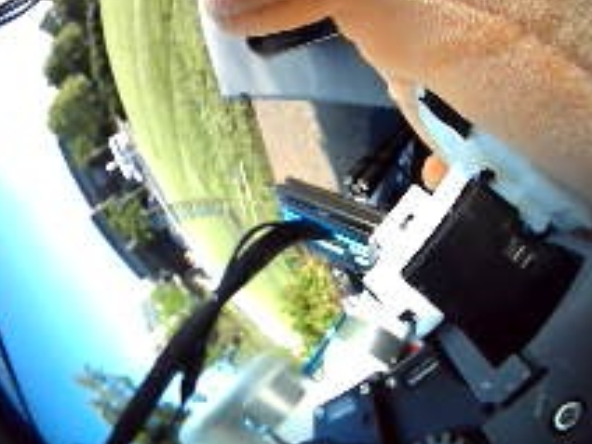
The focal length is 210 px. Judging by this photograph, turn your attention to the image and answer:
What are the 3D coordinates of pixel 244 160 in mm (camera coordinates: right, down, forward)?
(-533, -598, 2071)

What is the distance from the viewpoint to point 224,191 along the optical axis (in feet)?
10.274

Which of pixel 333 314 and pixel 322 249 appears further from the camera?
pixel 333 314

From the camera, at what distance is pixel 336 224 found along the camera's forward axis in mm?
406

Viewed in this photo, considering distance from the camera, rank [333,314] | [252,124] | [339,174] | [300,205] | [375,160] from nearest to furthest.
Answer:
[375,160]
[300,205]
[339,174]
[252,124]
[333,314]

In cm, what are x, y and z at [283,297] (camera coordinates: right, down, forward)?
(-13.9, 77.8, 219.8)

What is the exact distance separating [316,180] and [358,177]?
3.945 feet

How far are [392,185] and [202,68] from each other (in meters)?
1.984

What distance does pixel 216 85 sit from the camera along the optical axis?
158.5cm

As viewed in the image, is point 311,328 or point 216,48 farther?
point 311,328

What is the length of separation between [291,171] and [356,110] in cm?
83.2

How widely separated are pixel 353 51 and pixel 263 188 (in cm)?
191.1

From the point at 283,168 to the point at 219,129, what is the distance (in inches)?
36.63

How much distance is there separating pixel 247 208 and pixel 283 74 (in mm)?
2477

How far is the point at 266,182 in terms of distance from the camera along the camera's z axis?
2.064 meters

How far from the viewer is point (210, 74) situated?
153.5 cm

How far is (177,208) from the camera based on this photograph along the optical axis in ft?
6.272

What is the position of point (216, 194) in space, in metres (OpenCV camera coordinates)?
(-1.371, -0.435, 3.570)

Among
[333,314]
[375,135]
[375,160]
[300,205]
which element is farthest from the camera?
[333,314]

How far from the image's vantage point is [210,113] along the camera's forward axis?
195.3cm

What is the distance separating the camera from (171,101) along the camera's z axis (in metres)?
2.605

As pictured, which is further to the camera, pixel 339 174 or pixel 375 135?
pixel 339 174

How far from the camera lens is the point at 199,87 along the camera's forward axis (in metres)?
1.817
